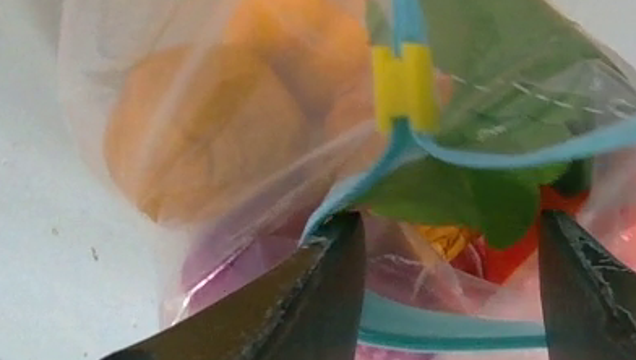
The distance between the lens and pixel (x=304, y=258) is 12 cm.
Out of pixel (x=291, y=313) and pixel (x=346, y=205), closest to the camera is pixel (x=291, y=313).
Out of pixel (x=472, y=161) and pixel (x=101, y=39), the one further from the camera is pixel (x=101, y=39).
